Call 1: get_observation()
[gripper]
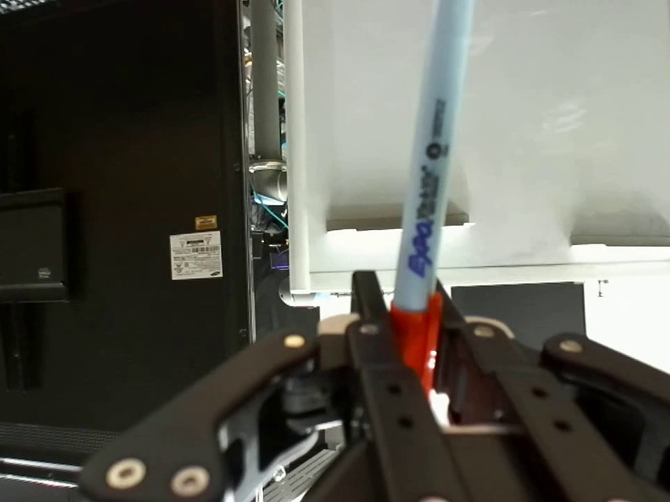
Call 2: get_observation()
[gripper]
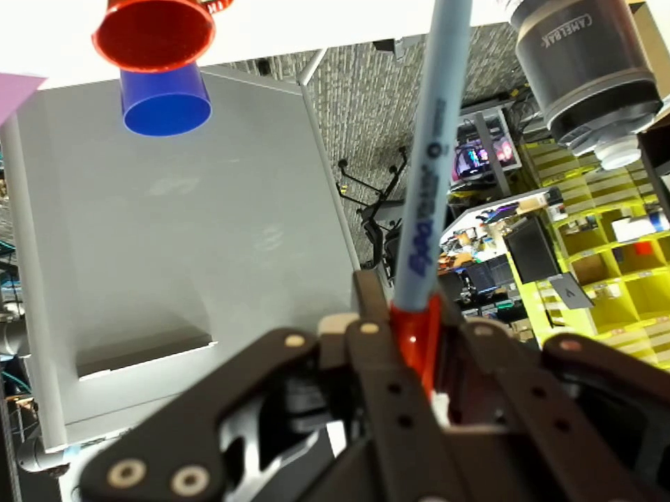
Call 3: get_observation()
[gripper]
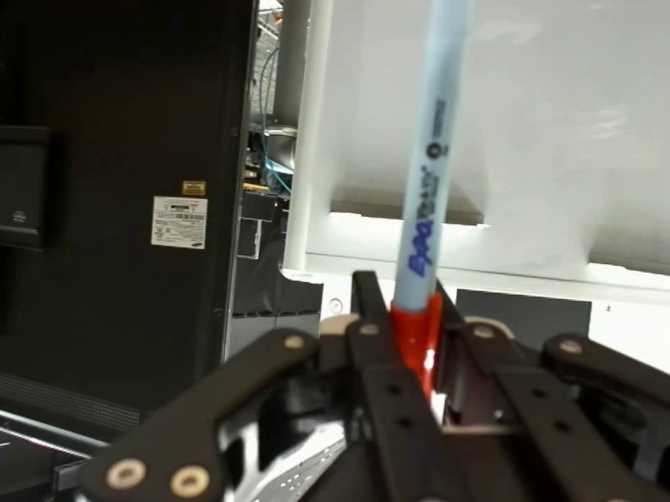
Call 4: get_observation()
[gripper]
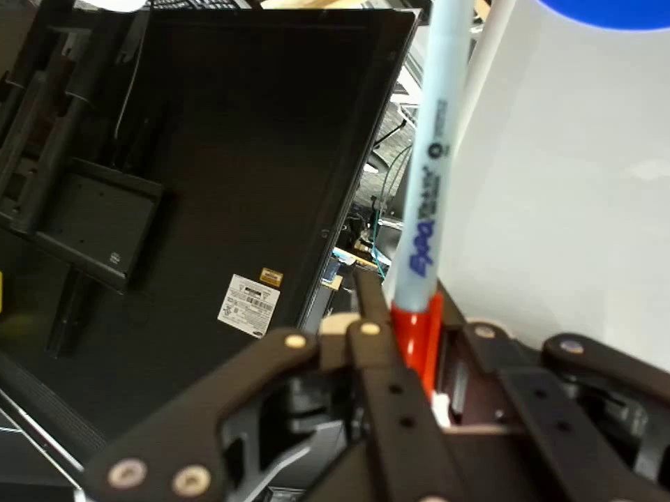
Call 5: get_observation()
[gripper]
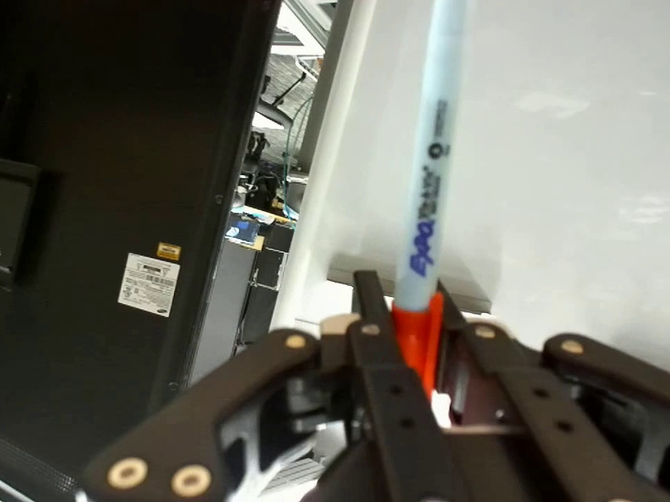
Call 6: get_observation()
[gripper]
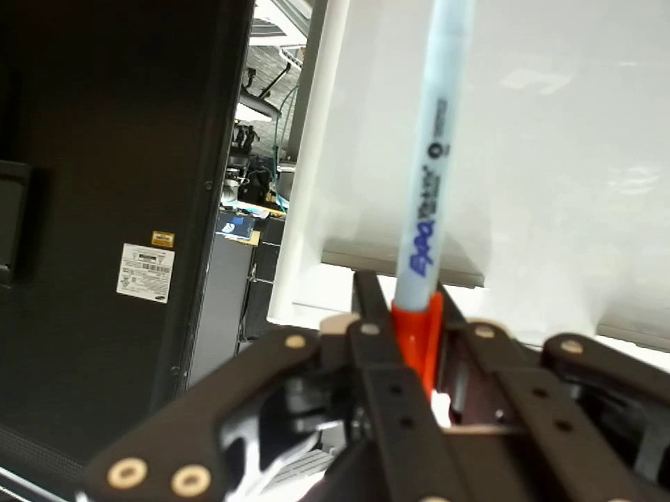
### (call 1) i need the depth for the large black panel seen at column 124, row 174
Approximately 79.9 cm.

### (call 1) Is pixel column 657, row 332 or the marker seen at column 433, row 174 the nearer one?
The marker seen at column 433, row 174 is nearer the lens.

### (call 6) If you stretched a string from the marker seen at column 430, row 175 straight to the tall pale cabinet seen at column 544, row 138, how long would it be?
98.5 cm

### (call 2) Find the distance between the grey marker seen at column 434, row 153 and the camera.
Roughly 12.9 cm from the viewpoint.

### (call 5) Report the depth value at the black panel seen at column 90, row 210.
About 70.5 cm.

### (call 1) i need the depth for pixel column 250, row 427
9.6 cm from the camera.

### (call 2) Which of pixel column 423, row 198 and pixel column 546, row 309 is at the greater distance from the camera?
pixel column 546, row 309

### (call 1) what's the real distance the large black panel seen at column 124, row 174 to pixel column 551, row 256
They're about 90.0 cm apart.

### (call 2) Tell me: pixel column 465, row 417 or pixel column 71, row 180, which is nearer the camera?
Pixel column 465, row 417, it seems.

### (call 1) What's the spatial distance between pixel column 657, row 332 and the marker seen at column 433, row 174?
Looks like 405.9 cm.

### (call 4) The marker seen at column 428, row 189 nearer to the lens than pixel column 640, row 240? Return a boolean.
true

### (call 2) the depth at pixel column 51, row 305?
It's 107.1 cm away.

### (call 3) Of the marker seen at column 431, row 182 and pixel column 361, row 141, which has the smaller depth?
The marker seen at column 431, row 182 is nearer.

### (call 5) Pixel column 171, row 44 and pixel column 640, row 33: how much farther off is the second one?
Around 35.4 cm deeper.

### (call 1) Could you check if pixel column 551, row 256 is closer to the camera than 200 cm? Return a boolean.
true

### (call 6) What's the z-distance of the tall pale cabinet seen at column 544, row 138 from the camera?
101.7 cm from the camera.

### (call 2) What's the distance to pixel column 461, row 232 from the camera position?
The camera is 325.2 cm from pixel column 461, row 232.

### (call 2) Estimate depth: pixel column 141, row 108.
Estimated at 46.8 cm.

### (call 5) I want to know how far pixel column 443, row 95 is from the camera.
Its depth is about 12.8 cm.

